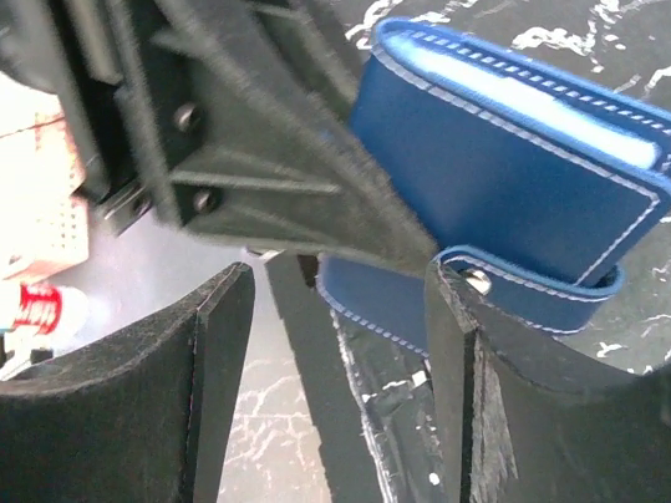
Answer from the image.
Quick sanity check: is the card holder seen at x=514, y=173 closer than 9 cm to the end effector tips? yes
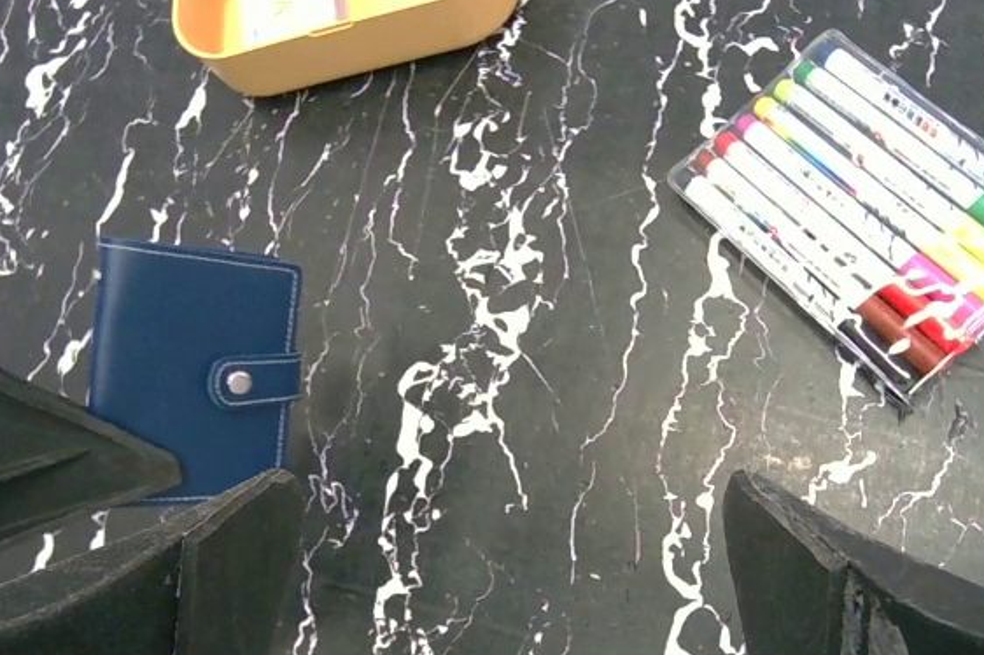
Quick sanity check: is the orange tray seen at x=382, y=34 closer than 60 cm to the end effector tips? yes
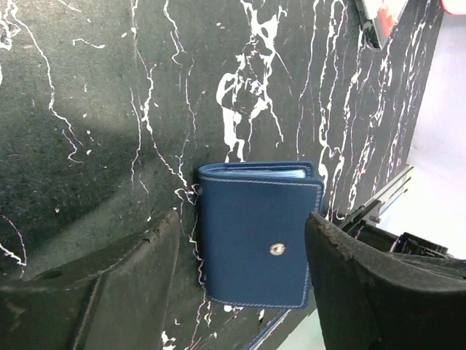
Quick sanity check: is the card holder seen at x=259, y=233 closer than 8 cm to the end effector tips? yes
